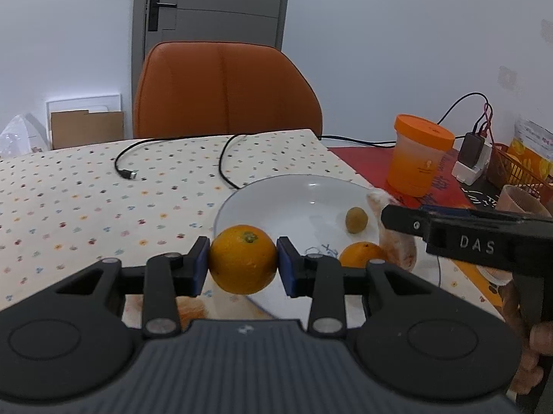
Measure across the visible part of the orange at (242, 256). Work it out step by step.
Physical size ~ 3.6 cm
Edges: (242, 224), (242, 294)
Apparent size = 294 - 224 = 70 px
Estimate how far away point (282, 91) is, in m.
0.685
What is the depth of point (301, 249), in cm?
25.9
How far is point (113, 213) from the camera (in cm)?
27.9
